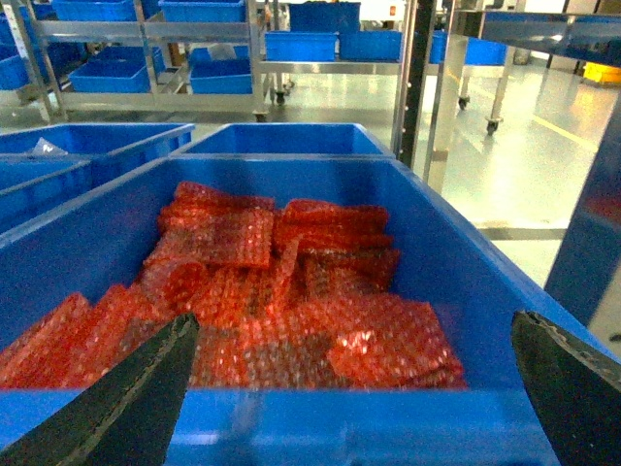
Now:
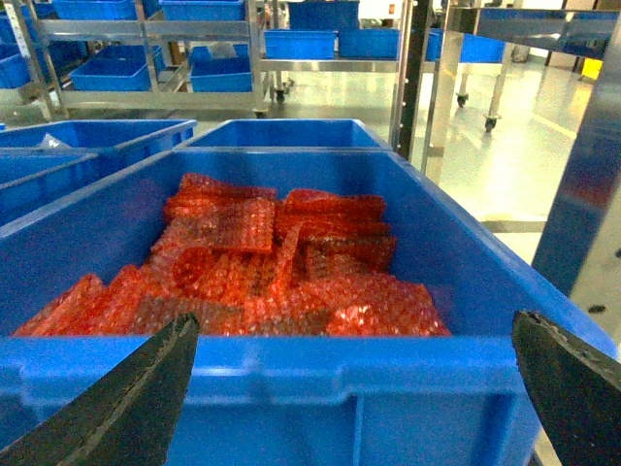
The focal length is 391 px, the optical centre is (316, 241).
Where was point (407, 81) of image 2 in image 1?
[410, 84]
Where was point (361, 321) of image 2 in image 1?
[364, 350]
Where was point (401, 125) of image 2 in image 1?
[403, 130]
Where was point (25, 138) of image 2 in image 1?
[18, 143]
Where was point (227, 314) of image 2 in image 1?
[221, 338]
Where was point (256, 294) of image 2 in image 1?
[253, 313]
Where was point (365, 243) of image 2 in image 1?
[367, 256]
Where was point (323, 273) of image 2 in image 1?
[323, 288]
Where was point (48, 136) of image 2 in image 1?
[42, 141]
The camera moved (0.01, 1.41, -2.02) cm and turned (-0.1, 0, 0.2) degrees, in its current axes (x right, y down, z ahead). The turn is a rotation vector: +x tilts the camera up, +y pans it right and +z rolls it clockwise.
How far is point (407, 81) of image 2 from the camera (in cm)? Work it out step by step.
Match in image 1: (410, 84)
Lens distortion: small
With the camera's turn undone = (410, 84) rotated by (0.1, 0, -0.2) degrees = (410, 83)
Disparity in x = 410 - 407 = 3 px, too small to triangulate
Depth ≈ 80.2 cm
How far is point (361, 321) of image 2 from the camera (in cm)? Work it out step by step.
Match in image 1: (364, 350)
Lens distortion: small
With the camera's turn undone = (364, 350) rotated by (0.1, 0, -0.2) degrees = (364, 349)
Disparity in y = 349 - 321 = 28 px
Pixels from centre = 349 - 241 = 108 px
Depth = (focal length * move down - pixels from centre * move ahead) / disparity = (391 * 1.41 - 108 * (-2.02)) / 28 = (551.31 - (-218.16)) / 28 = 769.47 / 28 = 27.5 cm
